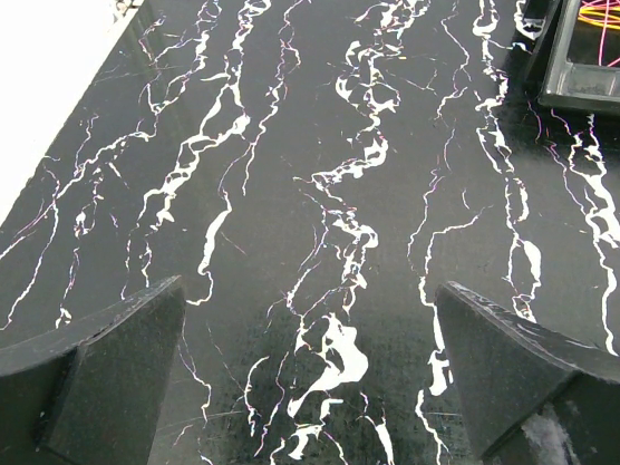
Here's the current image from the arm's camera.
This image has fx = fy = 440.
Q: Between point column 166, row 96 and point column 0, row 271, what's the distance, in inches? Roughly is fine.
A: 7 in
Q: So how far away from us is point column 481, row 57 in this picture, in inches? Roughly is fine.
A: 14 in
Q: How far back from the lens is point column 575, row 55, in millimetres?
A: 356 mm
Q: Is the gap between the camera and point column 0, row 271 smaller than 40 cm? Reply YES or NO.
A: YES
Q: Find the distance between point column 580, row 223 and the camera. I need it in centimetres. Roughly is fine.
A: 27 cm
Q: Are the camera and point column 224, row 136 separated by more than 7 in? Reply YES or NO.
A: YES
